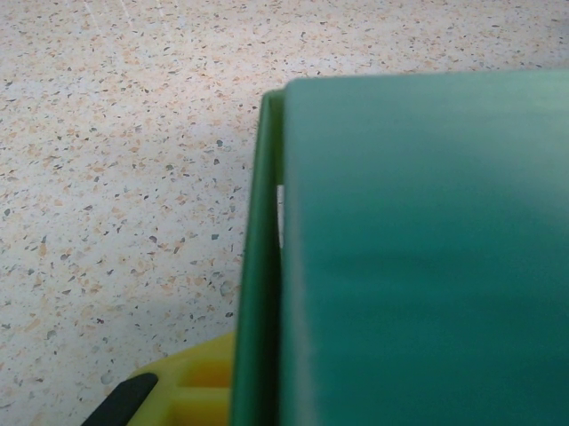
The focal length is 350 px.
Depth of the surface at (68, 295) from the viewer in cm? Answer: 13.1
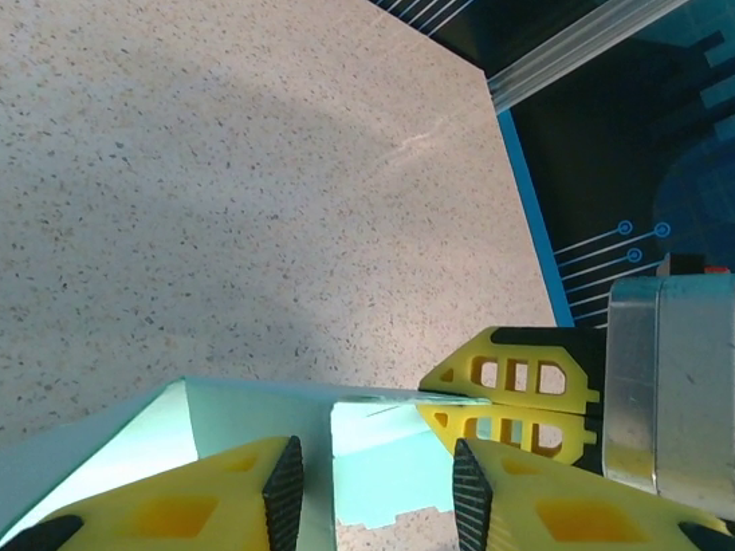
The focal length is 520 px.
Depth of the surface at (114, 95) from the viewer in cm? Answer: 31.1
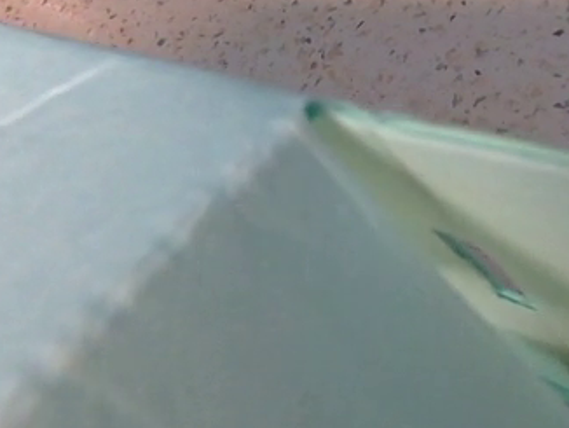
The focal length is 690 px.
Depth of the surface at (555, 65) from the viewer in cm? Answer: 15.4
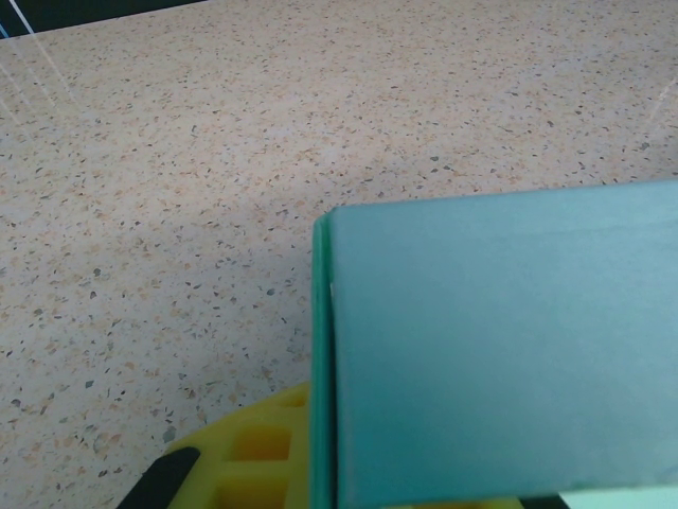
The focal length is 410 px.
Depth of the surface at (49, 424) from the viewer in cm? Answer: 14.2
